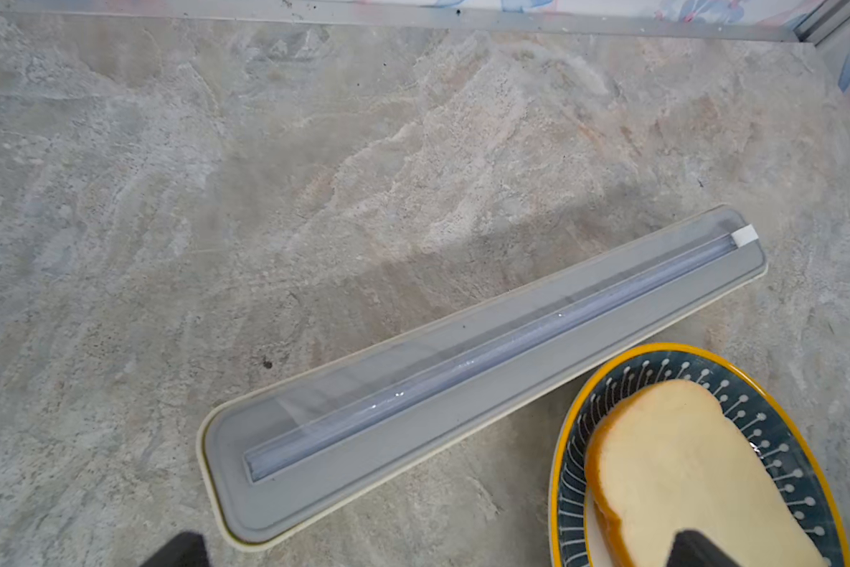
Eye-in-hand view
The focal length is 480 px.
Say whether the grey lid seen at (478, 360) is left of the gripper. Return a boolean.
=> False
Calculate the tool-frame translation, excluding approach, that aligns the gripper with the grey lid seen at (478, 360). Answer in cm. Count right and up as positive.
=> 1.8, -4.9
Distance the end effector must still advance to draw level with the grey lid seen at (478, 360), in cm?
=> 12.5
